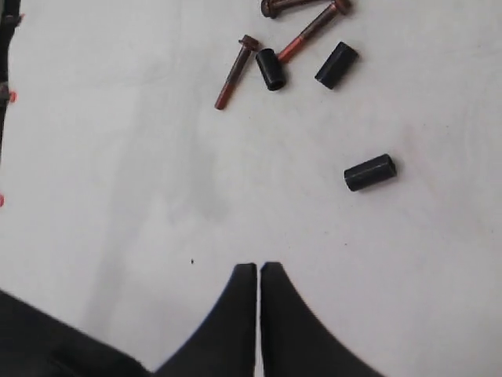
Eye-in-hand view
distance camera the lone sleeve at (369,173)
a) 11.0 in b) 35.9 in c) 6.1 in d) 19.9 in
a
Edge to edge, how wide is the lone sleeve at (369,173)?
0.7 in.
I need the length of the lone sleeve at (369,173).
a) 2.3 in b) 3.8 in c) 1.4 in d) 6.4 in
c
